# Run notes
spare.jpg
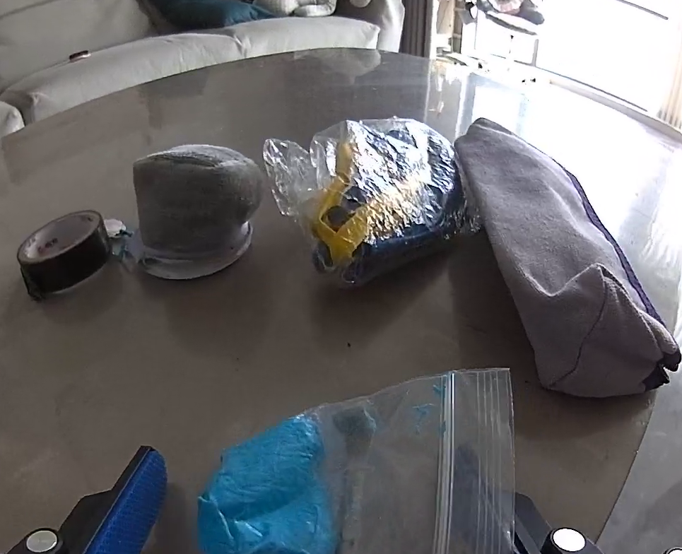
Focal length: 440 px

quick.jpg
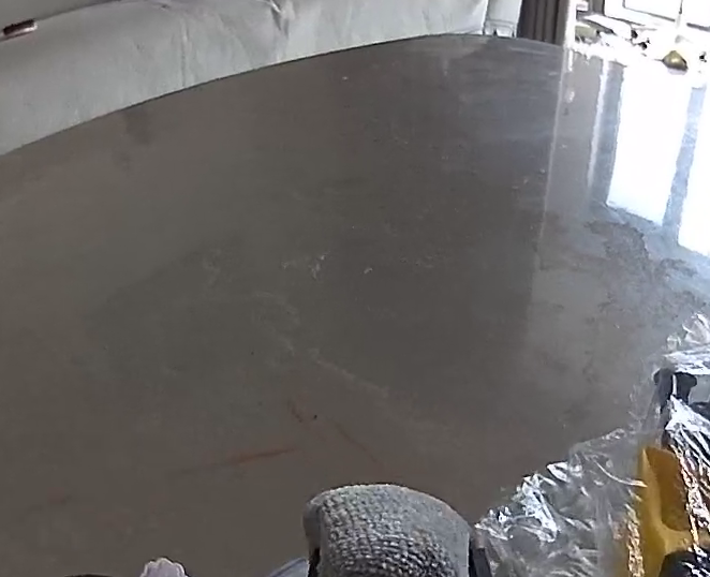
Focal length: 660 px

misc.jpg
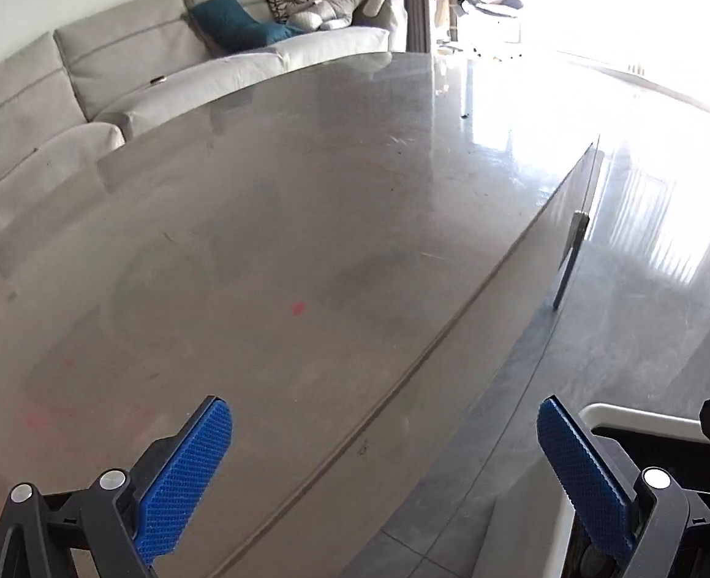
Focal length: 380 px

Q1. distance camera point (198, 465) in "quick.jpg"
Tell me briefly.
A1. 188 mm, roughly.

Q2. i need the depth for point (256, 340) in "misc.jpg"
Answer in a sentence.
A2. It's roughly 194 mm from the lens.

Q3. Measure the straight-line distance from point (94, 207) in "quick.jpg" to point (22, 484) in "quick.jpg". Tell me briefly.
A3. Approximately 204 mm.

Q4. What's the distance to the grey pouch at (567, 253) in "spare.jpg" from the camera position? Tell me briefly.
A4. Close to 153 mm.

